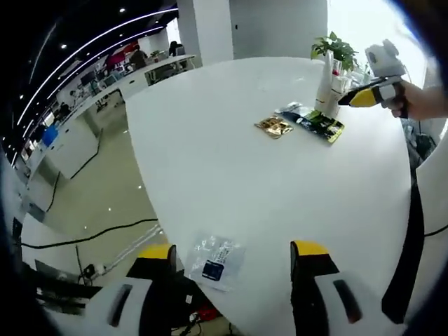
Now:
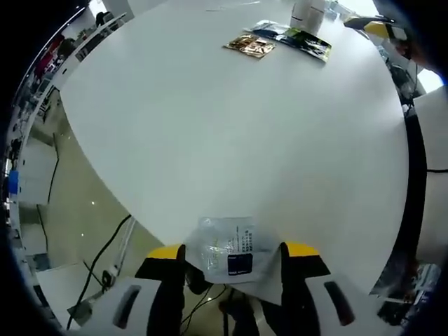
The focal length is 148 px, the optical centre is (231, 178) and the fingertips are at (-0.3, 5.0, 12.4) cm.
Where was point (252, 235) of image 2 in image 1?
[228, 252]
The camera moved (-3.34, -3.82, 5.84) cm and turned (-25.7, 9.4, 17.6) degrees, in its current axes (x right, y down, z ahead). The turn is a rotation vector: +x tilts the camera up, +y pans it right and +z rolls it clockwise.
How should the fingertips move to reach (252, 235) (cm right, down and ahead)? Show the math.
Match in image 1: (228, 252)
Lens distortion: small
Corrected for the turn = (228, 252) rotated by (25.7, -9.4, -17.6) degrees = (216, 183)
Parallax in y = 183 - 235 = -52 px
Pixels from centre = 183 - 178 = 5 px
Depth = (focal length × move down - pixels from centre × move ahead) / parallax = (148 × (-3.82) - 5 × 5.84) / (-52) = (-565.36 - 29.2) / (-52) = -594.56 / (-52) = 11.4 cm
Right of the camera ≈ 1.7 cm
Down from the camera ≈ 4.7 cm
From the fingertips = (right, down, depth) - fingertips = (1.7, 4.7, 11.4) - (-0.3, 5.0, 12.4) = (2.0, -0.3, -1.0) cm
Between the fingers? yes
